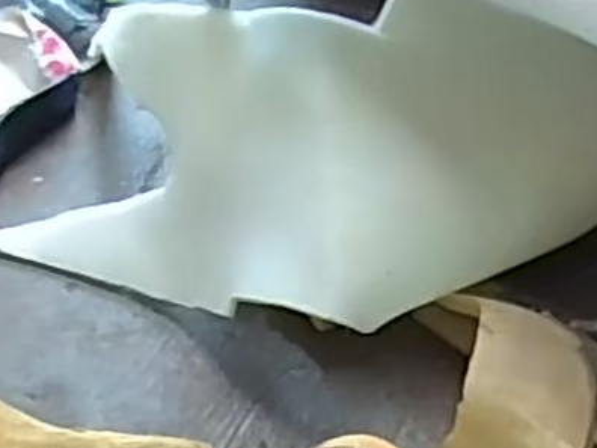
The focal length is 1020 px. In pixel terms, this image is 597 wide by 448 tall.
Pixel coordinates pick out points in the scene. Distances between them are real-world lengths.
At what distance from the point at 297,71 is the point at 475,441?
29.6 cm

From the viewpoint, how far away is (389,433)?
2.566ft

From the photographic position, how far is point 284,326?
0.837 m

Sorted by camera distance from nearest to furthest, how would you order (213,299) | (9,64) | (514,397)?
1. (514,397)
2. (213,299)
3. (9,64)

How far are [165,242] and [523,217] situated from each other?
28.3 cm

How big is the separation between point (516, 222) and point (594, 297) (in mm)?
102

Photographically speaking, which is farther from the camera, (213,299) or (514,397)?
(213,299)

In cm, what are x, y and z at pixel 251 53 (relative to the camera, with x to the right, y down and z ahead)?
(-3.7, -13.4, 80.1)

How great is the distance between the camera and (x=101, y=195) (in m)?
0.949

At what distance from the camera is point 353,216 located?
73.7cm

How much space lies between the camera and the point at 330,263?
73.5cm

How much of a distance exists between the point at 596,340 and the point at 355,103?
257mm

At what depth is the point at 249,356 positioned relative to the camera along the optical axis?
2.687 feet

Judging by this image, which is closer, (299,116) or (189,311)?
(299,116)

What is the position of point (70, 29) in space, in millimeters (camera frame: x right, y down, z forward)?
(-246, -210, 1082)

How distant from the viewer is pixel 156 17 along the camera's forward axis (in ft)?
2.929

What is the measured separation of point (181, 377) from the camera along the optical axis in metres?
0.807

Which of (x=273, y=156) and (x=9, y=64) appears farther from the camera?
(x=9, y=64)

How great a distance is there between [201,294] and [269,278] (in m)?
0.071

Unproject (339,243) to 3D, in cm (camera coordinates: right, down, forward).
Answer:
(2.9, 1.4, 73.6)

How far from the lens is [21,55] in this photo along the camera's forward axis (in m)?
1.049

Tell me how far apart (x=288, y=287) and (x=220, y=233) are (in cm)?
8.1

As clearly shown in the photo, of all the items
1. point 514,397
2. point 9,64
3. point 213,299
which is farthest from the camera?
point 9,64
